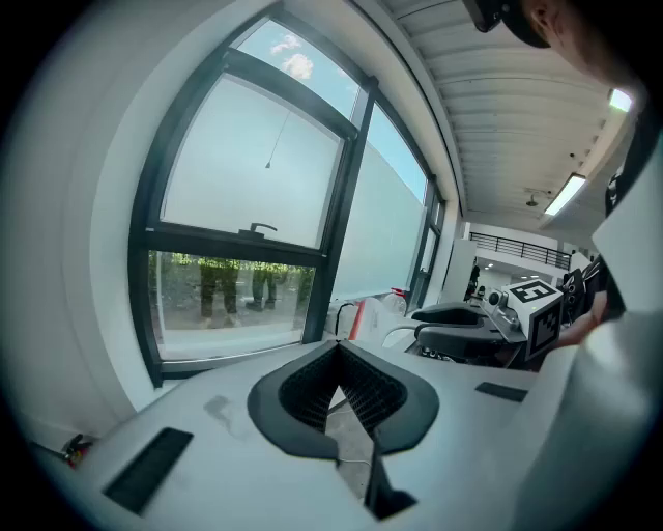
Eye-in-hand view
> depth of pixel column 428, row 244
246.0 centimetres.
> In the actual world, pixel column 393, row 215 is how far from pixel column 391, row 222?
8.4 centimetres.
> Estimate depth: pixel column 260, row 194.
66.8 centimetres.
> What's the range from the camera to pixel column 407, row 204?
171.2 centimetres.
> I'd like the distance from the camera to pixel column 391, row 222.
150.2 centimetres.
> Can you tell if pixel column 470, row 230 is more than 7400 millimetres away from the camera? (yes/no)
No.
